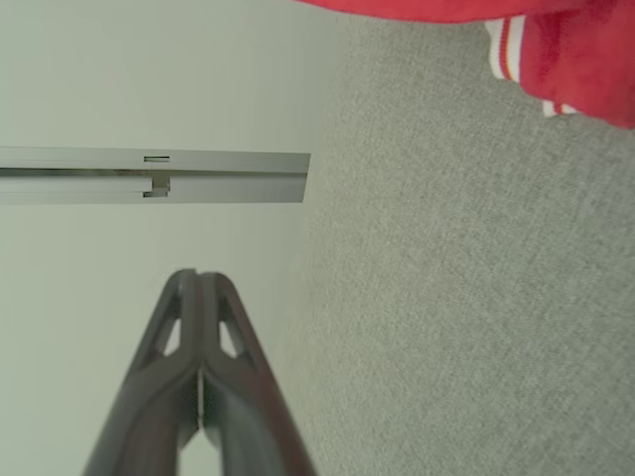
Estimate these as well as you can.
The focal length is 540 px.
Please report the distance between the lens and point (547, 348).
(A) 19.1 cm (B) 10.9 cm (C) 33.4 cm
(A)
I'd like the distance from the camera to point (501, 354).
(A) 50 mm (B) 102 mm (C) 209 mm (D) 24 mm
(C)
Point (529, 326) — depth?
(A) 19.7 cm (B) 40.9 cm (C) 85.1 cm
(A)
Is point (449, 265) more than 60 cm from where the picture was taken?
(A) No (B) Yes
(A)
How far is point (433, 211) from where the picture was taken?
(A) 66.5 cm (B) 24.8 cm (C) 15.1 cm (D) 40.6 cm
(B)
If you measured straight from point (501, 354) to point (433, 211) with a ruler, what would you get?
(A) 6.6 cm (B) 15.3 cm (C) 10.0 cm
(A)
